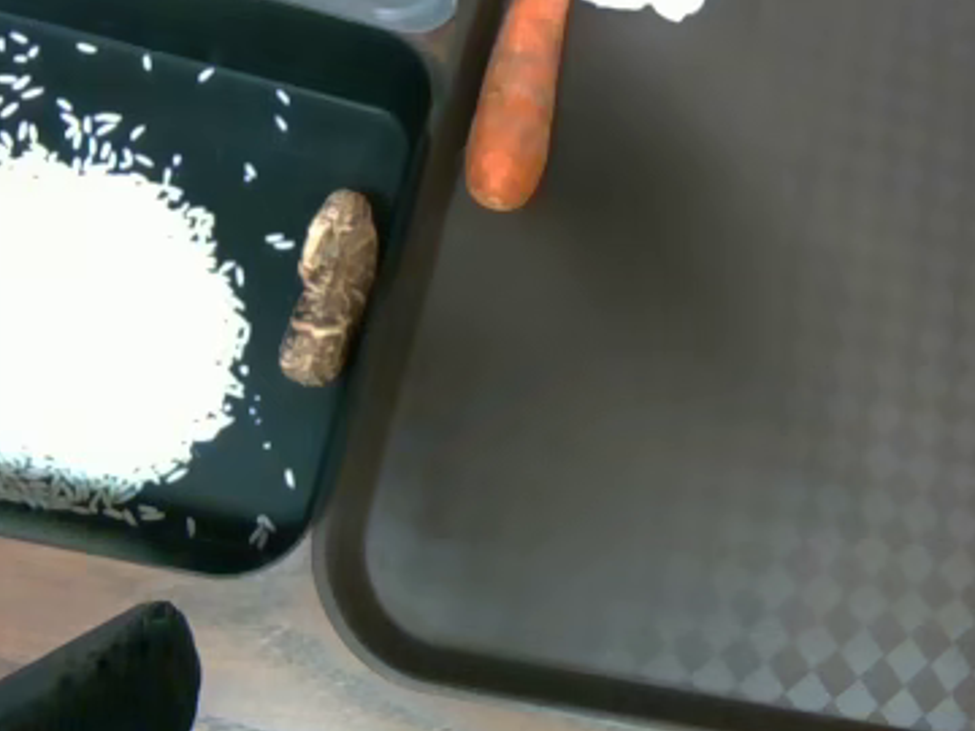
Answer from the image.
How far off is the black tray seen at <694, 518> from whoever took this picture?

12.5 in.

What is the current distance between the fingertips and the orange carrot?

10.6 in.

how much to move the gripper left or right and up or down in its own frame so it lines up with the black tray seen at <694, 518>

1.2 in right / 5.0 in down.

